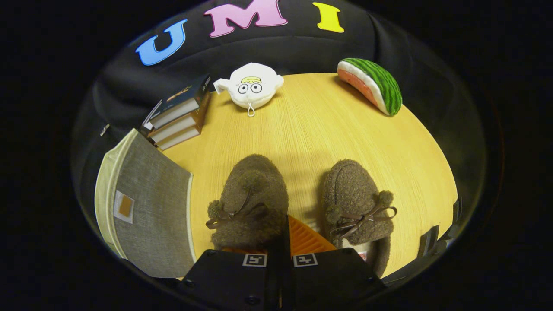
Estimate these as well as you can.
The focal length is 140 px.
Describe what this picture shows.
A fisheye view from a gripper shows a pair of fuzzy brown shoes, a white item with a cartoon face, a watermelon slice toy, some books and a grey fabric item on a table, with colourful letters on a dark background behind.

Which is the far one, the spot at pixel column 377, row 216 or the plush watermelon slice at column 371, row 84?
The plush watermelon slice at column 371, row 84

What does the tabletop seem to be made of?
It seems to be made of light wood or a wood-look material.

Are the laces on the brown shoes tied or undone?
The laces are tied in bows.

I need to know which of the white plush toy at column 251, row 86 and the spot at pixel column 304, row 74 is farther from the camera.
The spot at pixel column 304, row 74

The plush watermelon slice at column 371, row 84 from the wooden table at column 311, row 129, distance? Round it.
9 inches

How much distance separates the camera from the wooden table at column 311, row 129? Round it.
12 inches

